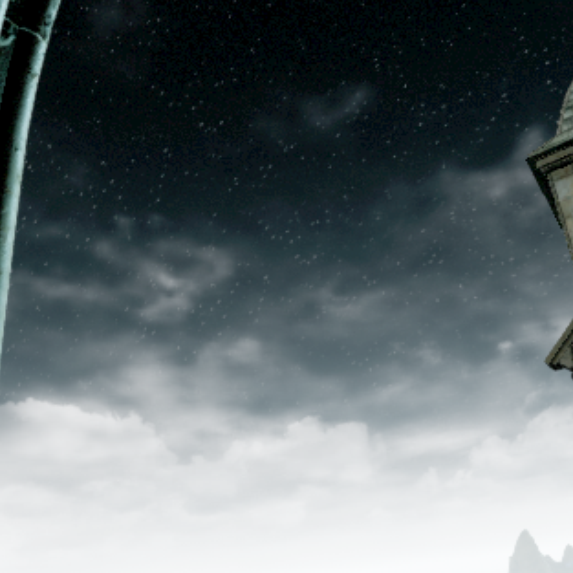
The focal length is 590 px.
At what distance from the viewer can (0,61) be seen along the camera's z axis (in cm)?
147

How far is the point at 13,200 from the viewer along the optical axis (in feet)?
4.45

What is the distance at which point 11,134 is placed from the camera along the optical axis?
1.41 meters

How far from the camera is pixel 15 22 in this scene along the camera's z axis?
151cm
